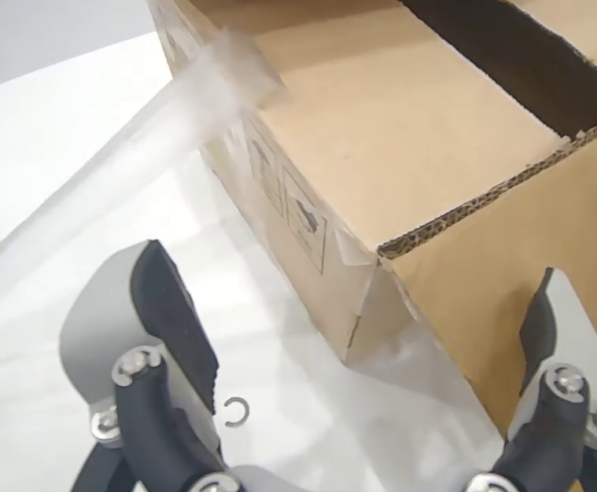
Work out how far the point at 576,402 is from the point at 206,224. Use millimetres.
289 mm
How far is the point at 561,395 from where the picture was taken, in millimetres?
71 mm
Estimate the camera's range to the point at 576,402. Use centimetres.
7.0 cm
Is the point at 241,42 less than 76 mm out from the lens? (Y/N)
N
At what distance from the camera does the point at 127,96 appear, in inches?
15.6 in
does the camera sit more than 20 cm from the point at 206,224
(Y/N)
Y
